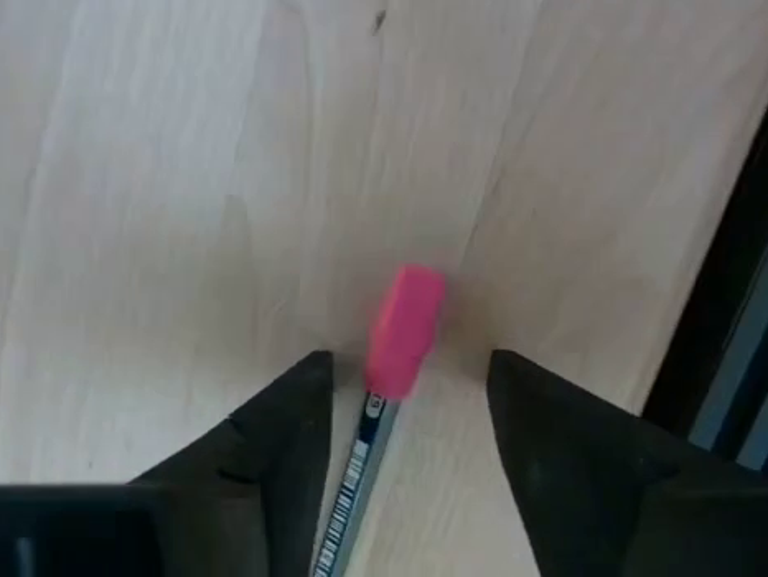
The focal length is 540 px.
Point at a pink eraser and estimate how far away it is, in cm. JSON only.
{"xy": [406, 323], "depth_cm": 10.3}
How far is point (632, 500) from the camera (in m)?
0.056
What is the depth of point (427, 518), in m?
0.120
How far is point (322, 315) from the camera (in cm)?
10.8
